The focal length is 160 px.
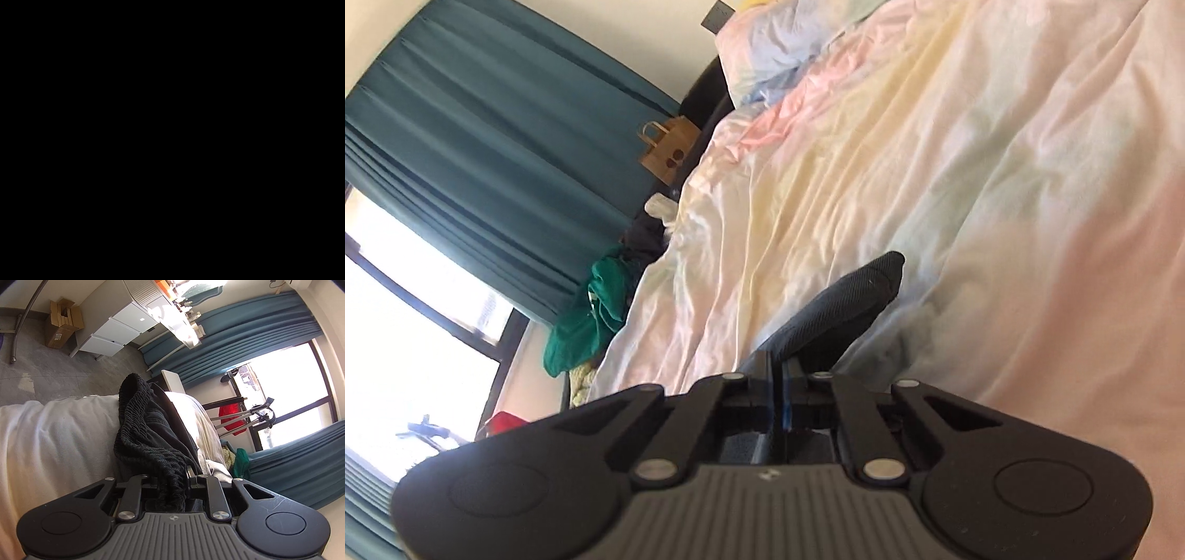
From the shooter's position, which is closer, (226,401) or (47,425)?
(47,425)

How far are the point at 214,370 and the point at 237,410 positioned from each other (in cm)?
59.8

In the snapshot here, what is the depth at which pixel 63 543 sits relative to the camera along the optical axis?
0.037 metres

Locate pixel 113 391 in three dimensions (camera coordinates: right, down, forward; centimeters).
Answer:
(-52.1, -33.9, 129.9)

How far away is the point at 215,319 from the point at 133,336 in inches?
46.79

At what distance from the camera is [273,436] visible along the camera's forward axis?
73.49 inches

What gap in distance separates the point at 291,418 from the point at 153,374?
6.352 feet

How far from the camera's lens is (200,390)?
6.439 feet

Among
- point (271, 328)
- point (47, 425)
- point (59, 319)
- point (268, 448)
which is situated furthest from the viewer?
point (268, 448)

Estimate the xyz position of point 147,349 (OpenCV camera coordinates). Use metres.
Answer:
(-0.360, -1.075, 1.950)

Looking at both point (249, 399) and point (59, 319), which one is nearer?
point (59, 319)

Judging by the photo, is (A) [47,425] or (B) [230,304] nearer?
(A) [47,425]

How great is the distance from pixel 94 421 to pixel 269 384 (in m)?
2.178

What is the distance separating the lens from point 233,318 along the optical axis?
4.996 ft

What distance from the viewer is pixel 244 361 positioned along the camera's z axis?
1621 millimetres

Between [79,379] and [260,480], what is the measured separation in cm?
225.6

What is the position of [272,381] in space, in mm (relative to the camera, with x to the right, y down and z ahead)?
(1307, -655, 1785)

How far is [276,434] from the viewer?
6.064 ft

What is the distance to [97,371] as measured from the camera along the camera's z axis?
117.8 cm

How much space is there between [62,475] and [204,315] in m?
2.145

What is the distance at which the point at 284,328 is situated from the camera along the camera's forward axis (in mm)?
1339

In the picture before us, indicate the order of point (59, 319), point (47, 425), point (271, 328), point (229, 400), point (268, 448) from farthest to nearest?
point (268, 448)
point (271, 328)
point (229, 400)
point (59, 319)
point (47, 425)

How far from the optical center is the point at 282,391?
1756 millimetres
